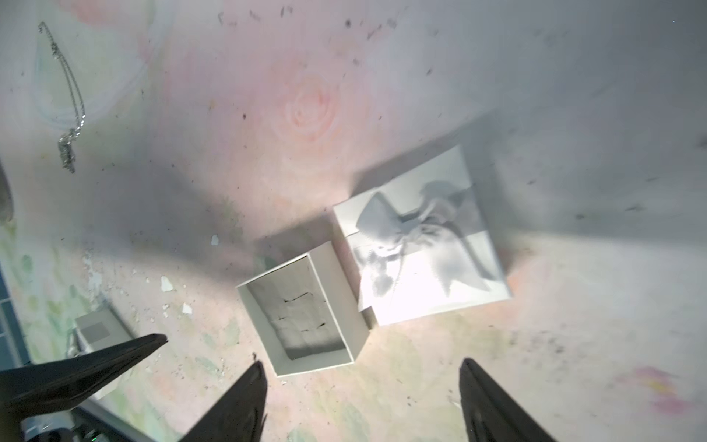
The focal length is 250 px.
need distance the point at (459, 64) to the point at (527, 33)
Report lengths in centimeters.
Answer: about 3 centimeters
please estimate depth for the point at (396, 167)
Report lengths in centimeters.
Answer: about 15 centimeters
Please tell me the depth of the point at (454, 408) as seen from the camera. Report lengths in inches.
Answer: about 7 inches
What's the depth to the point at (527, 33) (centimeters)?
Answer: about 12 centimeters
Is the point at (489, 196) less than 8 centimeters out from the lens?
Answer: no
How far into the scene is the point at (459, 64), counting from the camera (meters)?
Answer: about 0.13 meters
